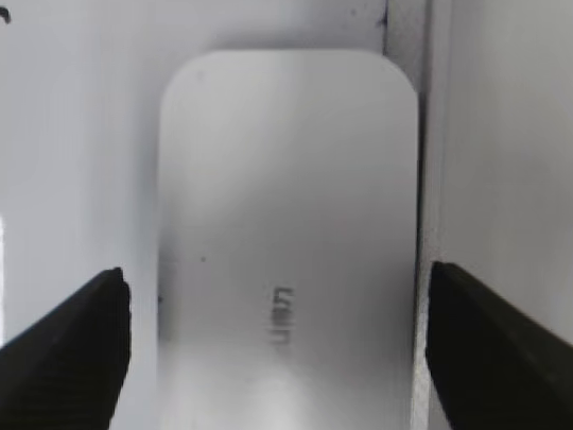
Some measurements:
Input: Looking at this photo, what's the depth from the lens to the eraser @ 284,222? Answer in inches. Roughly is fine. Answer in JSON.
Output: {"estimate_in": 5}
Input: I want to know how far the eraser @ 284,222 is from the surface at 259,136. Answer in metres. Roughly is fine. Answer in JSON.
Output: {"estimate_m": 0.02}
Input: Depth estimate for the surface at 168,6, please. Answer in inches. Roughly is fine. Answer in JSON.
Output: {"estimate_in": 6}
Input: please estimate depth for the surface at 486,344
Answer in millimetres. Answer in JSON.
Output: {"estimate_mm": 93}
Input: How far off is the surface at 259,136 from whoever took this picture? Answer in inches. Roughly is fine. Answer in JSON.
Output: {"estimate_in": 5}
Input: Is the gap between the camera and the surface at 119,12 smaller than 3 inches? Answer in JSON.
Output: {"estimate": false}
